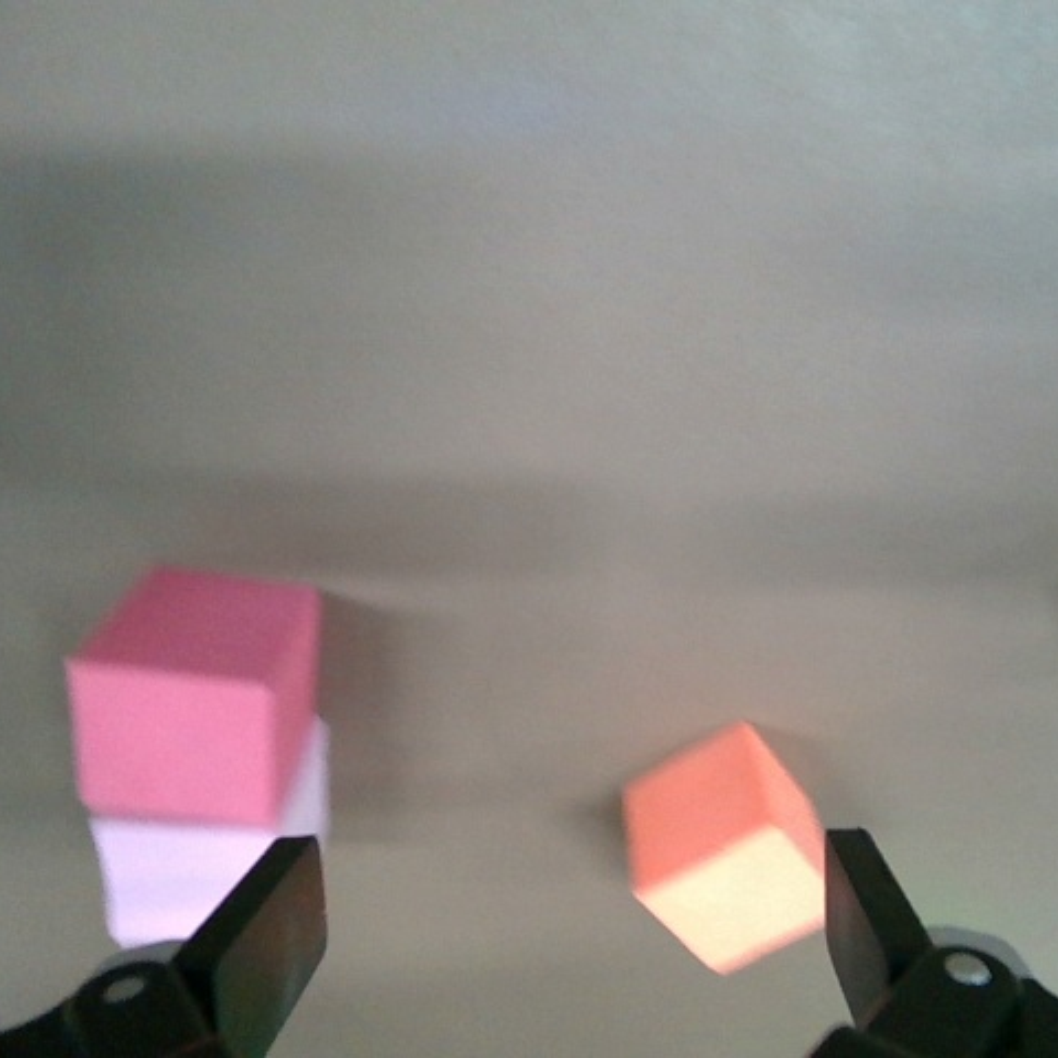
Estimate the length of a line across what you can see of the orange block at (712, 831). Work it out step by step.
Real span ≈ 8.4 cm
Edge pixels: (673, 758), (776, 948)
Span in the image = sqrt((776 - 673)^2 + (948 - 758)^2) = 216 px
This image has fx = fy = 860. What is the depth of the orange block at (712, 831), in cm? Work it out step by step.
Distance = focal length * real span / span in the image = 860 * 8.4 / 216 = 33.4 cm
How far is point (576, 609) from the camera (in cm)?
32.8
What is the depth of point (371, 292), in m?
0.27
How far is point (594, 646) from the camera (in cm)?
33.7
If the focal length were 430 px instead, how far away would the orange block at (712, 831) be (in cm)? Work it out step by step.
Distance = focal length * real span / span in the image = 430 * 8.4 / 216 = 16.7 cm
